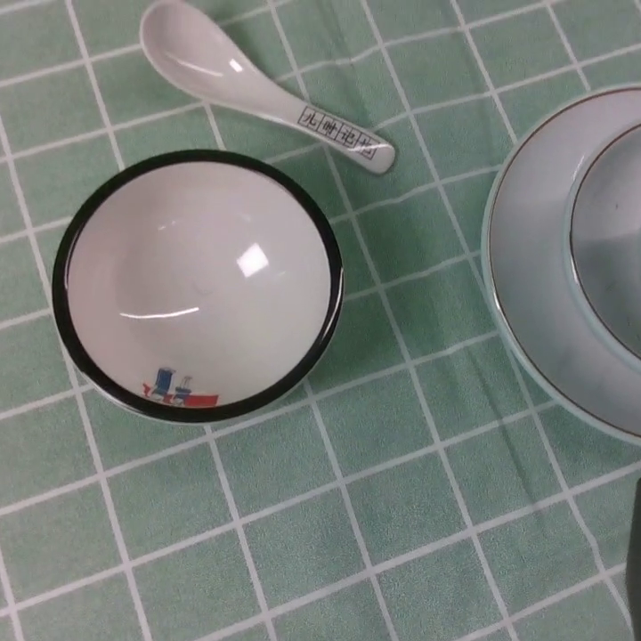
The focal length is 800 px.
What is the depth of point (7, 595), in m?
0.332
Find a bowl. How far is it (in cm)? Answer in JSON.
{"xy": [200, 274], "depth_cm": 35.2}
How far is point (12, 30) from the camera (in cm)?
40.1
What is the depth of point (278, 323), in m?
0.343
